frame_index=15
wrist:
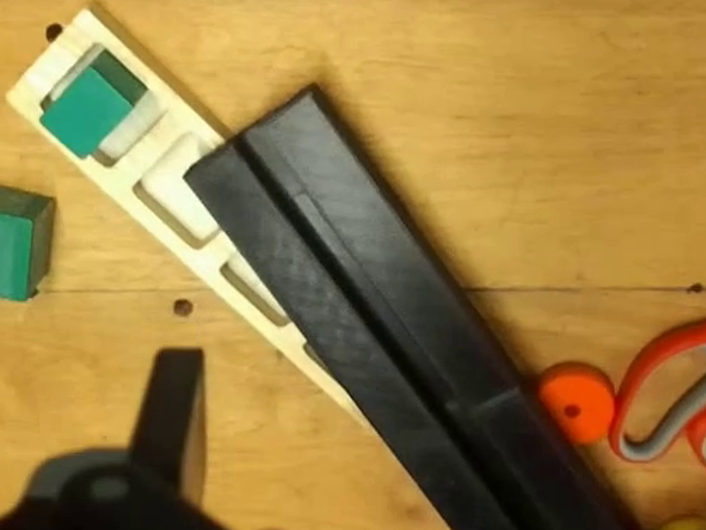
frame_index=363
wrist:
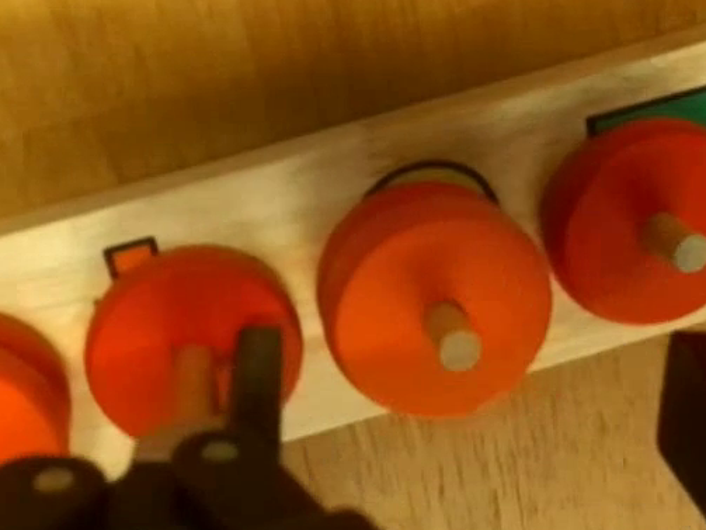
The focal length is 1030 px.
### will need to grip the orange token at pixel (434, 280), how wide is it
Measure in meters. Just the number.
0.036

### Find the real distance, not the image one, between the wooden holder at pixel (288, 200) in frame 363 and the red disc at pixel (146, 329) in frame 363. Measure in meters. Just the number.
0.032

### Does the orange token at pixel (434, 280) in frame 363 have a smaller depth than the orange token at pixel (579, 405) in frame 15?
Yes.

